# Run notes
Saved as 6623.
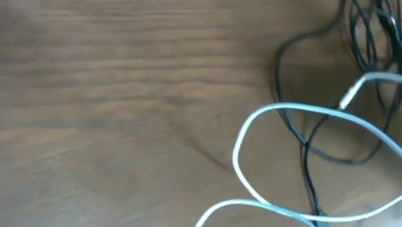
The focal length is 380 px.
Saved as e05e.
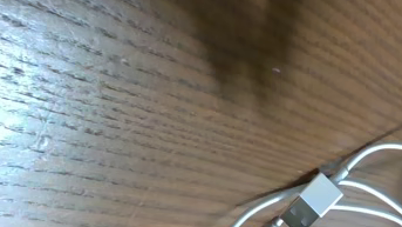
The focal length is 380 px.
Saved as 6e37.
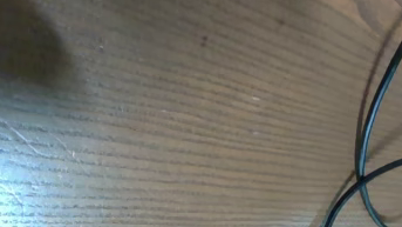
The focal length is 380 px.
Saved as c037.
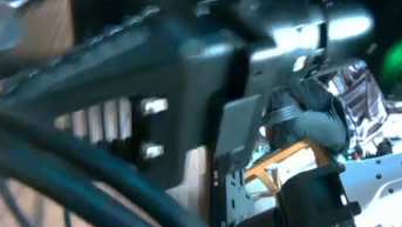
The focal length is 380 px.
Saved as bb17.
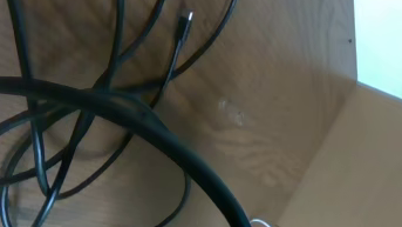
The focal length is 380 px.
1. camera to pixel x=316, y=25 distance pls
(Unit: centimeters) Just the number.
56.5
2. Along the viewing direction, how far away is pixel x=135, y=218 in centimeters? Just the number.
40.5
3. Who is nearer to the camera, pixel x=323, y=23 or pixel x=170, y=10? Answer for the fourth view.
pixel x=170, y=10
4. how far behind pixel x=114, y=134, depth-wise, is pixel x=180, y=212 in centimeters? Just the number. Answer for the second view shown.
3.6
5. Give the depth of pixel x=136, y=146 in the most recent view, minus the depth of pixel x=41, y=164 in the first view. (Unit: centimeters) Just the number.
6.1
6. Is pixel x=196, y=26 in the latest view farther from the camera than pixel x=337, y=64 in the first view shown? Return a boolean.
false
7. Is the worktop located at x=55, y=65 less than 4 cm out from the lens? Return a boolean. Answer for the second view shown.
false
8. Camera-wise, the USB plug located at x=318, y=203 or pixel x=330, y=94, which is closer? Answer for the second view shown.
pixel x=330, y=94
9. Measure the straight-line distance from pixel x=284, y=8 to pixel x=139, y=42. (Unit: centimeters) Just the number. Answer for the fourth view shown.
7.0
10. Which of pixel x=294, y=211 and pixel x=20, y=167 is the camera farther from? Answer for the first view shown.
pixel x=294, y=211
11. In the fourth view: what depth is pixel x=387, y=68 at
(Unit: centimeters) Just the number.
18.7
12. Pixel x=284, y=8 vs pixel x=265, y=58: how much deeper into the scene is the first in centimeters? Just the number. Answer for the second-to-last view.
3.4
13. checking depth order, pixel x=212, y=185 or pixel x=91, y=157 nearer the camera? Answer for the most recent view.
pixel x=212, y=185
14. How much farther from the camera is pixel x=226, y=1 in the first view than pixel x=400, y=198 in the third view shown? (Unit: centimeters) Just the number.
13.9
